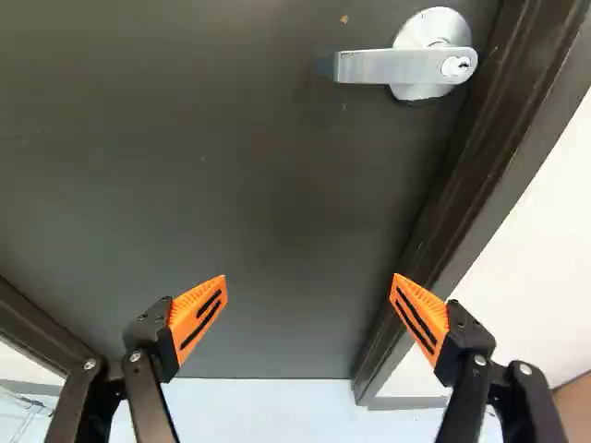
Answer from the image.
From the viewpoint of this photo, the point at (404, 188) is 32 cm away.
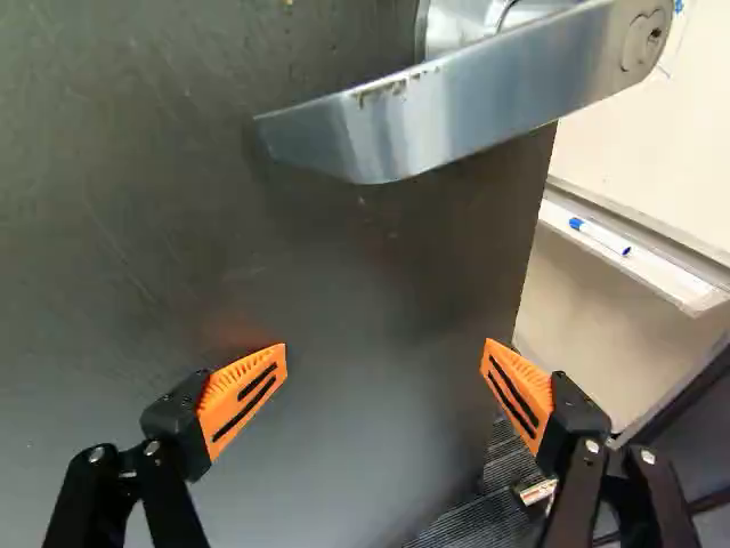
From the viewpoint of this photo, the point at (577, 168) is 55 cm away.
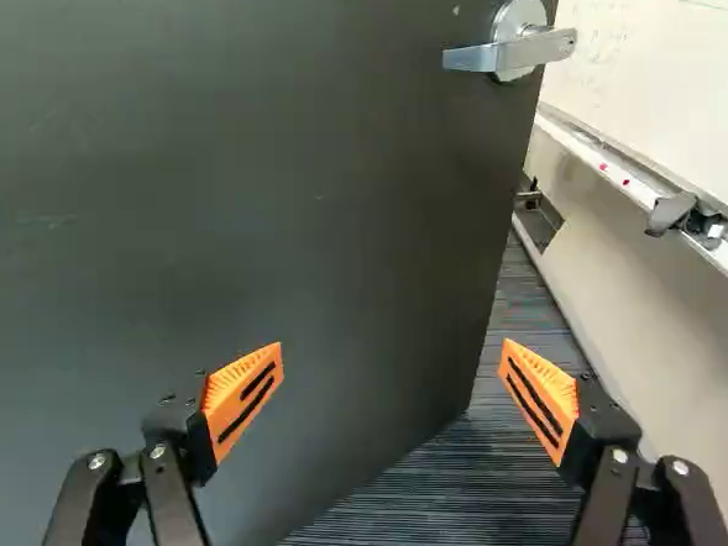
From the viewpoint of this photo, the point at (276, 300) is 39 cm away.
